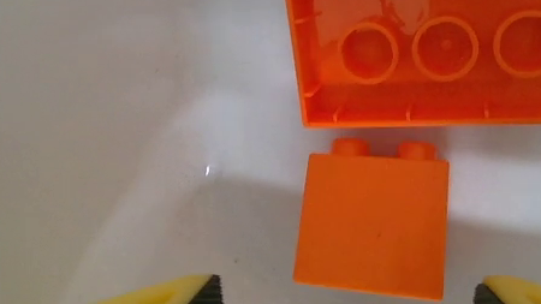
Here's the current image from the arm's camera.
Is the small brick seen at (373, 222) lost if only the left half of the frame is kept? Yes
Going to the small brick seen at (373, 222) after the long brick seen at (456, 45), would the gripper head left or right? Left
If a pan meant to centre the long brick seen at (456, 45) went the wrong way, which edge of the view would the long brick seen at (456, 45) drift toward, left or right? Right
